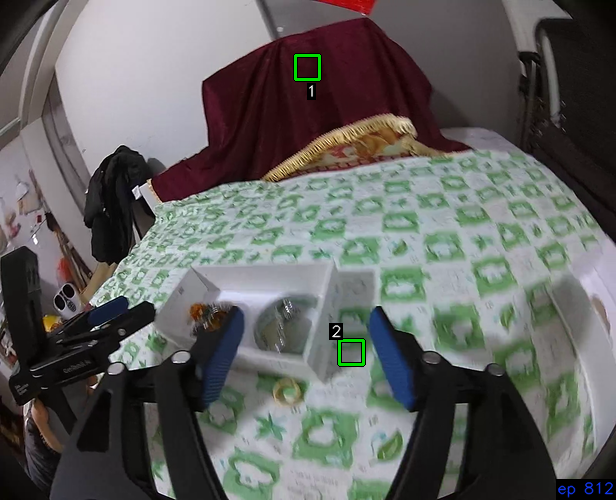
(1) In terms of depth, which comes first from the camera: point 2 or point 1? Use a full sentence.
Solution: Weighing point 2 against point 1 for camera distance, the nearer is point 2.
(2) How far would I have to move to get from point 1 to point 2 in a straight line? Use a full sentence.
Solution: The actual distance between point 1 and point 2 is close to 444 millimeters.
